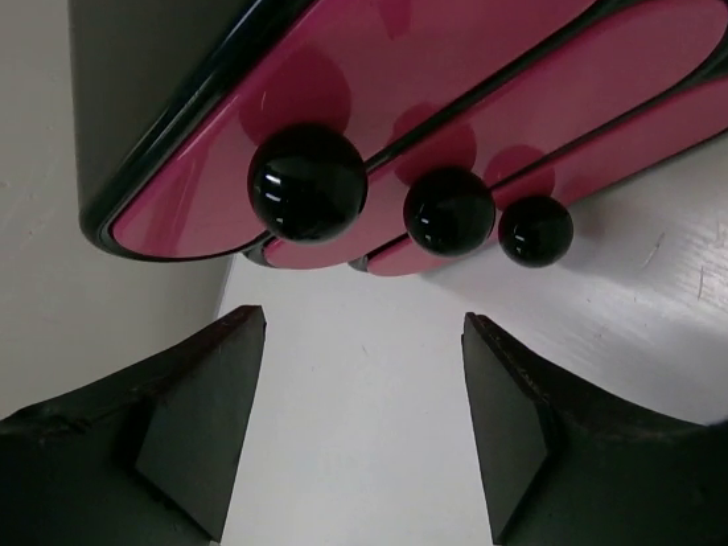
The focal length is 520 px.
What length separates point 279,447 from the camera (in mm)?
399

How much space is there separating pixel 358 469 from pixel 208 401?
250 millimetres

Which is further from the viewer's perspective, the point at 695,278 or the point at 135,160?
the point at 695,278

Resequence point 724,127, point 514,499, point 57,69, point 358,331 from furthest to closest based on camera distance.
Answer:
point 57,69
point 358,331
point 724,127
point 514,499

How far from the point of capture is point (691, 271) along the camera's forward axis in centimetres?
20.1

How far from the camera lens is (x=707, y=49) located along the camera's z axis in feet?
0.44

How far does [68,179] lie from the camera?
15.83 inches

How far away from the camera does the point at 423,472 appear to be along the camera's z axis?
295 millimetres

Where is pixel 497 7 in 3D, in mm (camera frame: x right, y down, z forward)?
(28, -56, 106)

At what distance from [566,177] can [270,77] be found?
0.13 metres

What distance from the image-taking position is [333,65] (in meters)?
0.11

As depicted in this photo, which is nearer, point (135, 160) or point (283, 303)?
point (135, 160)

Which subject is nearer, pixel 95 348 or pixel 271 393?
pixel 271 393

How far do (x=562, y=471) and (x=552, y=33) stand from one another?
0.10 metres

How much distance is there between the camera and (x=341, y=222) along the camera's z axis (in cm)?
13.7

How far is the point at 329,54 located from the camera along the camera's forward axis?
0.11 m

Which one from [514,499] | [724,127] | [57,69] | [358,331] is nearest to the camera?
[514,499]

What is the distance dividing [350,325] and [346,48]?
9.86 inches

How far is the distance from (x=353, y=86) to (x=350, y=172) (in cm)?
2.1

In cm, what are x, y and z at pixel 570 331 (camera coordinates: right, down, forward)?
(9.5, 2.7, 23.6)

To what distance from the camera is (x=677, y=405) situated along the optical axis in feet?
0.66

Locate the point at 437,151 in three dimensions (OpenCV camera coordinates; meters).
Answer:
(0.023, -0.037, 0.158)

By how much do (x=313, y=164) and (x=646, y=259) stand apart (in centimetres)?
15.8
